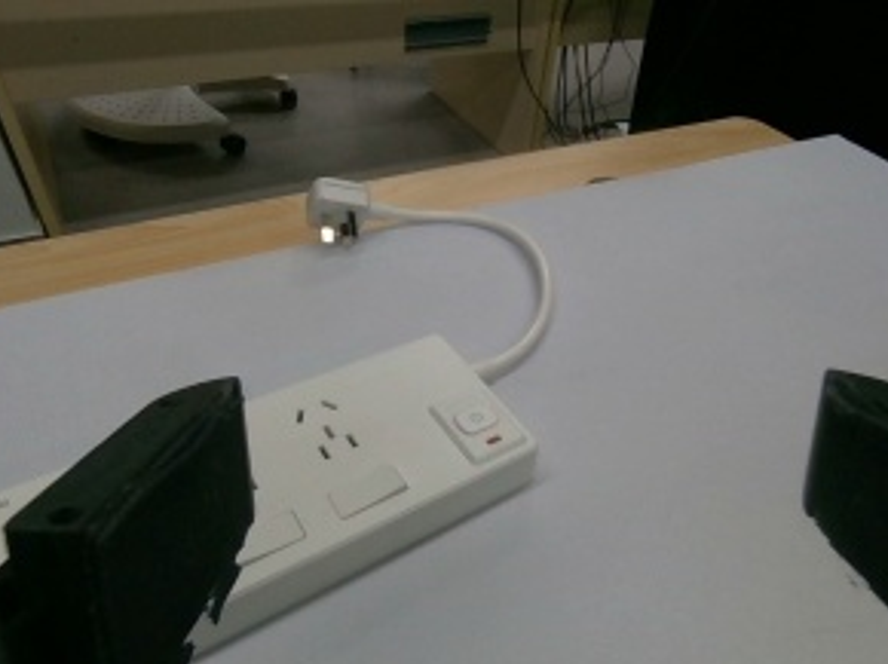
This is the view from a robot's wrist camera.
Wider than 1.6 cm? I mean the plug at x=338, y=197. Yes or no? Answer: yes
How far is the white power strip at x=390, y=445 from where the picture was taken? Answer in cm. Answer: 28.2 cm
The plug at x=338, y=197 and the white power strip at x=390, y=445: distance? Answer in cm. Answer: 19.3 cm
